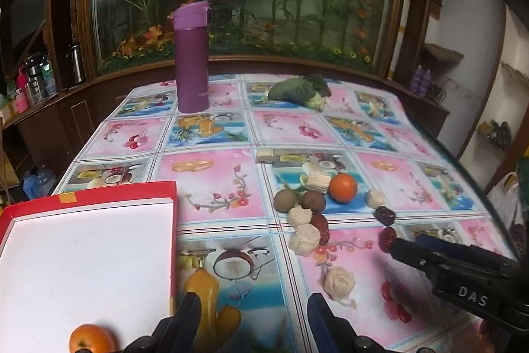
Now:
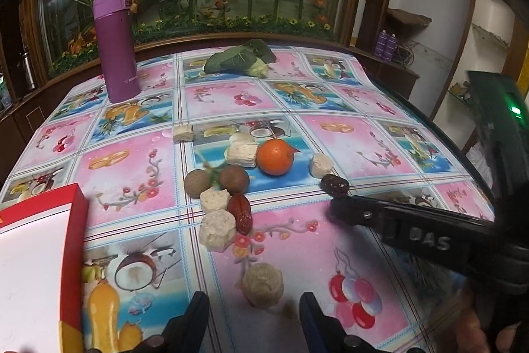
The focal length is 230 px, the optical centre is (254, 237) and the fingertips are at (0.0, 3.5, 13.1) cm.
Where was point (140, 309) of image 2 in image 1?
[239, 295]
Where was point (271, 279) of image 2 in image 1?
[347, 278]
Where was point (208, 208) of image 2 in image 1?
[296, 221]
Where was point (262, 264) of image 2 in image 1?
[338, 268]
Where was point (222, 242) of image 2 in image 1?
[310, 248]
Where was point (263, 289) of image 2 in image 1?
[342, 284]
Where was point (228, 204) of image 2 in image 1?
[311, 220]
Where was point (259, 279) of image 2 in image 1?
[340, 277]
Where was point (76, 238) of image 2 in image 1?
[175, 229]
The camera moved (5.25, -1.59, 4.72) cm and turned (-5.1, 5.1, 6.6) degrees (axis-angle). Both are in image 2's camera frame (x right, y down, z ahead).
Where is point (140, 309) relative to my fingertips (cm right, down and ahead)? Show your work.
Same point in image 1: (239, 295)
Lens distortion: too large to triangulate
Depth ≈ 13.4 cm
Right of the camera ≈ -7.6 cm
Down from the camera ≈ 4.8 cm
Offset = (right, down, depth) − fingertips = (-7.6, 4.8, 13.4) − (0.0, 3.5, 13.1) = (-7.6, 1.3, 0.3) cm
If I closed now, would that point be between the fingertips? no
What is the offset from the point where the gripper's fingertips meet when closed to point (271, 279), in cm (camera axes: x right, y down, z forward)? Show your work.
Same point in image 1: (347, 278)
Lens distortion: too large to triangulate
Depth ≈ 13.6 cm
Right of the camera = (x − centre x) × depth / focal length = (271 − 254) × 13.6 / 230 = 1.0 cm
Down from the camera = (y − centre y) × depth / focal length = (279 − 237) × 13.6 / 230 = 2.5 cm
Offset = (right, down, depth) − fingertips = (1.0, 2.5, 13.6) − (0.0, 3.5, 13.1) = (1.0, -1.0, 0.5) cm
If I closed now, would that point be between the fingertips? maybe
